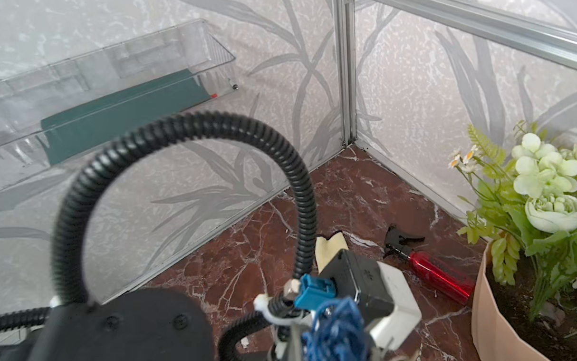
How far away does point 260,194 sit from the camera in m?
0.86

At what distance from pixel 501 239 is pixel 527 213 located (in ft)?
0.27

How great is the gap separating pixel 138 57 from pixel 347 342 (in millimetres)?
565

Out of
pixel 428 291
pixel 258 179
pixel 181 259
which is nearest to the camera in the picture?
pixel 428 291

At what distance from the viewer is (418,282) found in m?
0.59

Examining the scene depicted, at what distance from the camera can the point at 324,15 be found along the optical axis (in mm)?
674

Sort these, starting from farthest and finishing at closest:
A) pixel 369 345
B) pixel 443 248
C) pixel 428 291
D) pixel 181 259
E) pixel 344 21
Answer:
pixel 181 259
pixel 344 21
pixel 443 248
pixel 428 291
pixel 369 345

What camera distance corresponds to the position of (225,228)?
761mm

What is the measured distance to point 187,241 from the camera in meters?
0.80

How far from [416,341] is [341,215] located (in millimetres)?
277

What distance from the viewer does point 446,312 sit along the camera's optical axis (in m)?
0.55

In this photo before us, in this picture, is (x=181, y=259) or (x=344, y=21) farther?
(x=181, y=259)

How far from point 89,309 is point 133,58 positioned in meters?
0.48

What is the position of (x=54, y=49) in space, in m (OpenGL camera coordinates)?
(-0.321, 0.171, -0.482)

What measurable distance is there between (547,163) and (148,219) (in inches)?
27.61

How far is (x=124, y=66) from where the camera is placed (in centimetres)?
53.4

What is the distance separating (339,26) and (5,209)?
0.68 m

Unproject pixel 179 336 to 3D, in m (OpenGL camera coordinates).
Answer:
(-0.045, -0.061, -0.146)

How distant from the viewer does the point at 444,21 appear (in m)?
0.46

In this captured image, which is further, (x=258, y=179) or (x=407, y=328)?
(x=258, y=179)

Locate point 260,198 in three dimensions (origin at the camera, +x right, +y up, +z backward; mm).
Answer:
(-66, -42, -859)

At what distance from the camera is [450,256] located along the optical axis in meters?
0.61

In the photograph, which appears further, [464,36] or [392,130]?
[392,130]
